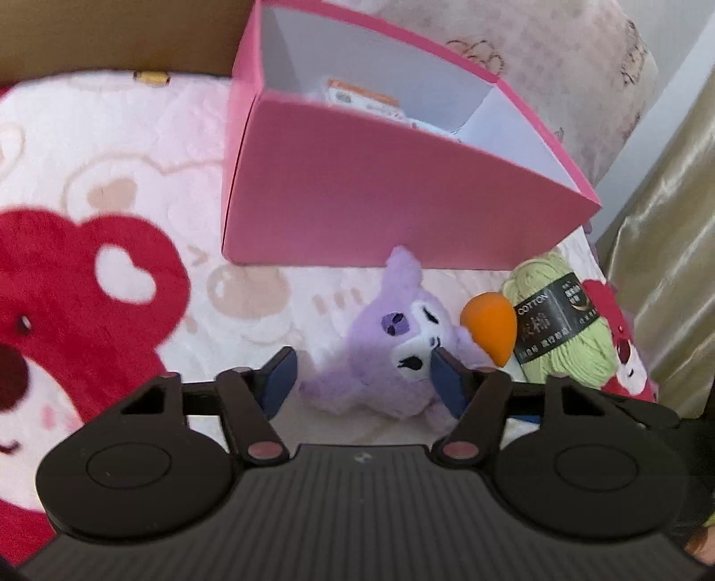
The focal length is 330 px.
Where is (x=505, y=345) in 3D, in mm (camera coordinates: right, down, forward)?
(104, 40, 220)

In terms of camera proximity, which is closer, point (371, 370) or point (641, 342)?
point (371, 370)

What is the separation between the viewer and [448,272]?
269mm

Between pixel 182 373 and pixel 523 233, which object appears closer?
pixel 182 373

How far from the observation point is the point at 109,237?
0.157m

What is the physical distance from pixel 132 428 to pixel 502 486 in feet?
0.261

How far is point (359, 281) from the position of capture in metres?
0.227

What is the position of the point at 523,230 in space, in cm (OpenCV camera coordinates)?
(12.7, -4.5, 23.5)

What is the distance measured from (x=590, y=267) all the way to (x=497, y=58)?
30.8 centimetres

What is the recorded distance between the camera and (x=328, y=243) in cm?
19.8

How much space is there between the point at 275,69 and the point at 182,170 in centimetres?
14.1

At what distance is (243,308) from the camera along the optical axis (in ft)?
0.602

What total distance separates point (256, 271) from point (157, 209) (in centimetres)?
7.8

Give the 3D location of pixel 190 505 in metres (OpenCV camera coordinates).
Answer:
(-0.029, 0.038, 0.044)

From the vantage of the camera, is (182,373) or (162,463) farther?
(182,373)

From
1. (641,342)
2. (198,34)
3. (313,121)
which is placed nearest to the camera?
(313,121)

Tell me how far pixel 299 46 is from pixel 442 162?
0.667ft

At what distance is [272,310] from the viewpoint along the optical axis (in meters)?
0.190

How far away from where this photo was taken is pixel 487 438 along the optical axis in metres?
0.066

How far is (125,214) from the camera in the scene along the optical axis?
16.8cm

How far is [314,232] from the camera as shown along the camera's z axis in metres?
0.185

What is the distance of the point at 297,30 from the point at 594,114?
1.434ft

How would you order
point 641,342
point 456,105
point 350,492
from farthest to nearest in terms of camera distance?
1. point 641,342
2. point 456,105
3. point 350,492
